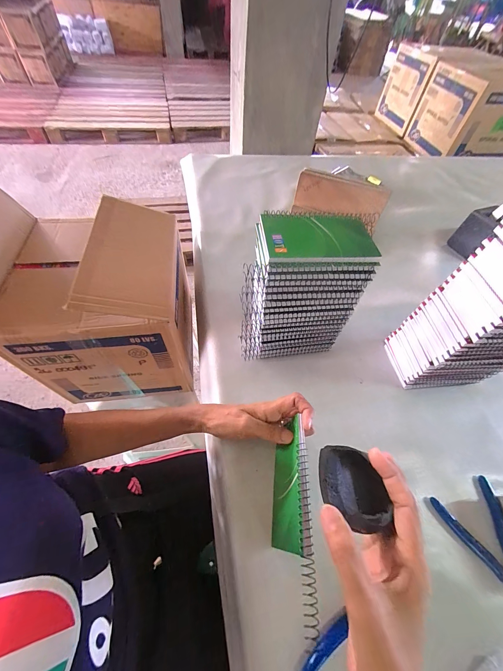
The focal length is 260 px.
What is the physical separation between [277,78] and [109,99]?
2.09 meters

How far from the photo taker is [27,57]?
1.74 meters

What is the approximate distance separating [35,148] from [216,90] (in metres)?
1.47

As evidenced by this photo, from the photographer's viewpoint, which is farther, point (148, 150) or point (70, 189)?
point (148, 150)

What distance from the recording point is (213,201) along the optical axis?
0.67m

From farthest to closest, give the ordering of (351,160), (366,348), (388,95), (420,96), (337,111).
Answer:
(337,111), (388,95), (420,96), (351,160), (366,348)

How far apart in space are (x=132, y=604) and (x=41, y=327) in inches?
15.73

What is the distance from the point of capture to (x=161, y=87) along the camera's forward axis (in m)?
2.08

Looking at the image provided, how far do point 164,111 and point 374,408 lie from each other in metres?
2.81

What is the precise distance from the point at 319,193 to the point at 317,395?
0.44 m

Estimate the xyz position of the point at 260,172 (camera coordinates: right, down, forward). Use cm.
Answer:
(2.6, -47.9, 76.8)

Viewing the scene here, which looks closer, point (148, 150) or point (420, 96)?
point (420, 96)

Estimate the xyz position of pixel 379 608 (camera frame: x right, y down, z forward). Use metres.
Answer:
(0.083, 0.177, 0.169)

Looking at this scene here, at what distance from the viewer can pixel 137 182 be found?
6.368ft

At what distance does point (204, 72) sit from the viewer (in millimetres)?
2088

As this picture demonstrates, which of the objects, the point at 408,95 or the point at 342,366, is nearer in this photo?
the point at 342,366

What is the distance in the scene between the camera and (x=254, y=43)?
0.70 meters

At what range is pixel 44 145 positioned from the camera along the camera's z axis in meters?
1.89

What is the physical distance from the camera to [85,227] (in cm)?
51.8

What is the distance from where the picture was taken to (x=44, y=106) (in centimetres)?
179.3

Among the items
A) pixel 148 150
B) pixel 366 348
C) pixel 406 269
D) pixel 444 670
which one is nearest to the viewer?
pixel 444 670

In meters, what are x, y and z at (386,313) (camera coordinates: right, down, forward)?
(0.266, -0.042, 0.512)

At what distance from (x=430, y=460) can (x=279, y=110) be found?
3.332 ft
